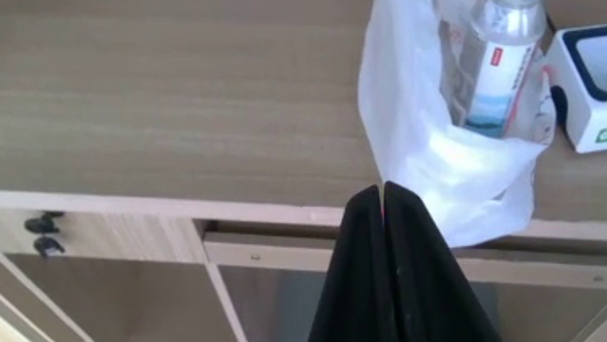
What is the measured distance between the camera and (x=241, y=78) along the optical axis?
603mm

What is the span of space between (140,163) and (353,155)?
0.670ft

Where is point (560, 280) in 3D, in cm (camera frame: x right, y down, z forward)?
(28.6, 12.2, 58.2)

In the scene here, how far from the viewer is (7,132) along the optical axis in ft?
1.840

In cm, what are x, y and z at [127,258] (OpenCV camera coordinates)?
(-20.0, 10.0, 61.8)

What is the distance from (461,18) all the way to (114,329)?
2.585ft

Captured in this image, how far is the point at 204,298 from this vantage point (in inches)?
42.81

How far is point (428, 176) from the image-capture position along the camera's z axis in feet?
1.280

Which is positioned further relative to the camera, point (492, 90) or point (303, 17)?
point (303, 17)

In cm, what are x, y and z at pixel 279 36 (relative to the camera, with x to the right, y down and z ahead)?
(-2.8, -15.3, 64.8)

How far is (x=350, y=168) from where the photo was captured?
51.8 centimetres

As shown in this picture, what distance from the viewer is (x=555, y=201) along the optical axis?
48.7 centimetres

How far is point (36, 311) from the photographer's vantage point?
32.11 inches

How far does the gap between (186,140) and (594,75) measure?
395 mm

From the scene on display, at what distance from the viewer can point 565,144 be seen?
0.531 metres

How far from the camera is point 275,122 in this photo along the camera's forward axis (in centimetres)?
55.9

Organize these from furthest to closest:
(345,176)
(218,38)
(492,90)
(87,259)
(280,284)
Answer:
(280,284), (87,259), (218,38), (345,176), (492,90)

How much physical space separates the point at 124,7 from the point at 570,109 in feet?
1.718

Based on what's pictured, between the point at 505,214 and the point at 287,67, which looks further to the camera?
the point at 287,67

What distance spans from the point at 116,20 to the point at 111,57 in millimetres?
70

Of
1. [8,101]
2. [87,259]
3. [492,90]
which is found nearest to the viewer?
[492,90]

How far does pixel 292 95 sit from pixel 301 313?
0.718 m
